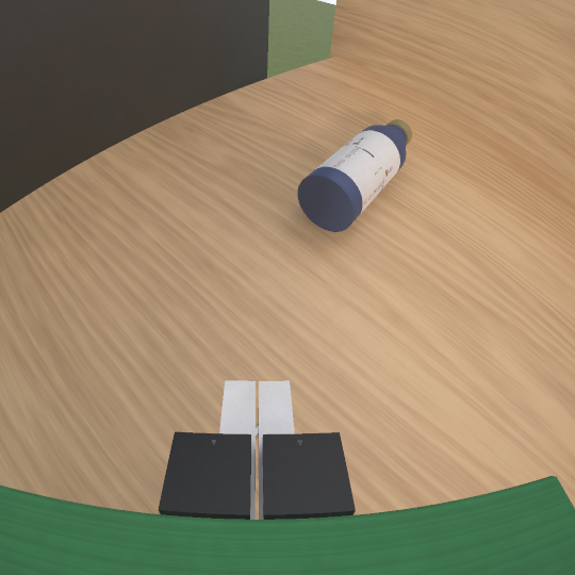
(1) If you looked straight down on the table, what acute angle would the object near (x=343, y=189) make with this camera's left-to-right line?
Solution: 54 degrees
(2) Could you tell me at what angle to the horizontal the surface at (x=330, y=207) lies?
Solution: 90 degrees
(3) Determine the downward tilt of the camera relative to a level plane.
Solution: 54 degrees
